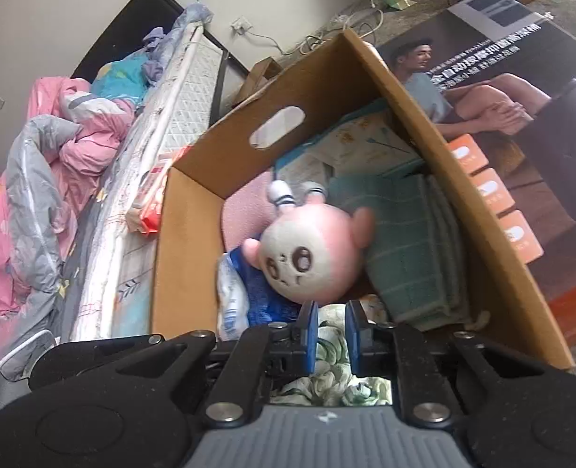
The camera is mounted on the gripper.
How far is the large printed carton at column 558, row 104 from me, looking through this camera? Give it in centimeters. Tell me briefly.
It's 30.3 centimeters away.
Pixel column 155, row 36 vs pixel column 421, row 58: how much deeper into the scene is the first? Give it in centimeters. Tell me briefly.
Pixel column 155, row 36 is 108.1 centimeters farther back.
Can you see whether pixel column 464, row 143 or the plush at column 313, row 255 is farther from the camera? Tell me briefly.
Pixel column 464, row 143 is further away.
